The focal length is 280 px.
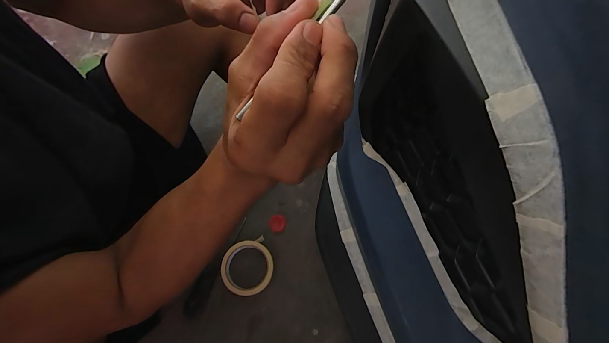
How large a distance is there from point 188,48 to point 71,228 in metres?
0.295

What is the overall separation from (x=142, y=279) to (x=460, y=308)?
0.302 metres

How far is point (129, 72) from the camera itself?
42.8 cm

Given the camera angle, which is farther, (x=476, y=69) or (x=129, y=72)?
(x=129, y=72)

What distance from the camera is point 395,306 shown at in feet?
0.998

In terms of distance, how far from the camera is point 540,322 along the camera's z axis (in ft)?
0.422

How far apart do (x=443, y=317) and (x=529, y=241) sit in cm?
20.2

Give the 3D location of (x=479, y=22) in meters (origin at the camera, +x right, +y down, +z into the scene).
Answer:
(0.074, -0.063, 0.117)

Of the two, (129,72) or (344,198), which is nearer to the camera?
(344,198)

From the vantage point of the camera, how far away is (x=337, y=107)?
13.0cm

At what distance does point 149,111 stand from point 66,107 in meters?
0.168

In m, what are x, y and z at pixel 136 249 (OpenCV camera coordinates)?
(-0.155, 0.071, 0.255)

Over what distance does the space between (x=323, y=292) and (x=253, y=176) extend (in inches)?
15.26

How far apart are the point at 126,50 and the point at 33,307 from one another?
0.361 m

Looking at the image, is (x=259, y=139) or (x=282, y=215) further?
(x=282, y=215)

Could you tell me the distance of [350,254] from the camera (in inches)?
13.90

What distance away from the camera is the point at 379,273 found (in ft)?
1.050

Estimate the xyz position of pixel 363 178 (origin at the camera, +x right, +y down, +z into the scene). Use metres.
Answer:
(0.072, 0.008, 0.337)

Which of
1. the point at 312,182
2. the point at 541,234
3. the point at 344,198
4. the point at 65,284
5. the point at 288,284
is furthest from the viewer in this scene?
the point at 312,182

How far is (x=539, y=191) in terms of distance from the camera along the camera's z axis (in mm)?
106

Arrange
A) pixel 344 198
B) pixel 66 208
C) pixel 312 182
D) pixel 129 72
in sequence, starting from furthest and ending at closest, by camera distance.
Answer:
1. pixel 312 182
2. pixel 129 72
3. pixel 344 198
4. pixel 66 208

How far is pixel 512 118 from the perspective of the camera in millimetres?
107

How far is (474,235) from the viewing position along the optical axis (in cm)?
24.3
